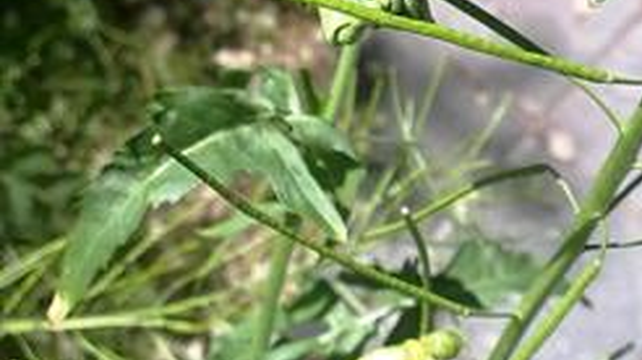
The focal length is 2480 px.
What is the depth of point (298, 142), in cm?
35.8
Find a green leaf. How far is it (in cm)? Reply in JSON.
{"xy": [223, 155], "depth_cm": 34.9}
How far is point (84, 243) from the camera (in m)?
0.347
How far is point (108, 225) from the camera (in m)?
0.345
